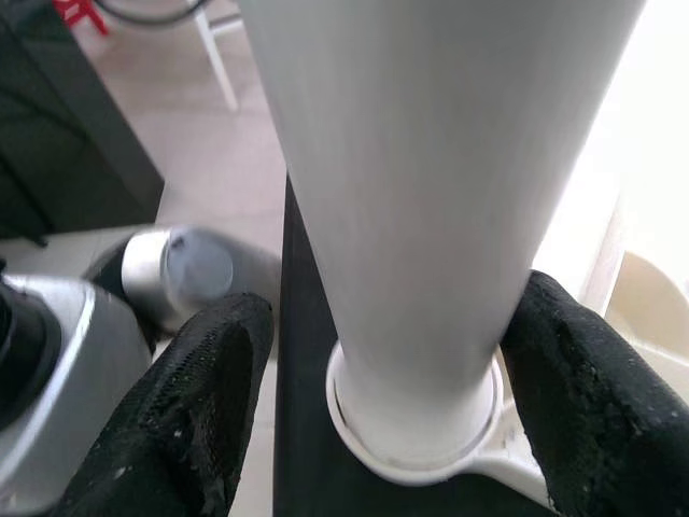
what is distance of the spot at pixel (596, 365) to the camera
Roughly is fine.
63 mm
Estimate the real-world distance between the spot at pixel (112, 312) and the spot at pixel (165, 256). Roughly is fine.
63 mm
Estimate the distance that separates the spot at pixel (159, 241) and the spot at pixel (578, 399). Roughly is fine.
326 mm
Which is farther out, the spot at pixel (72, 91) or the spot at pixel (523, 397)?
the spot at pixel (72, 91)
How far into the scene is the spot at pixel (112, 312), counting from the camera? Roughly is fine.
283 mm
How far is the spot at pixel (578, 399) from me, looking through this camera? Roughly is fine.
65 mm
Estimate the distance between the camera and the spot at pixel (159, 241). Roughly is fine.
337 mm
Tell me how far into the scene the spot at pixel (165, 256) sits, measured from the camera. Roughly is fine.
332 mm
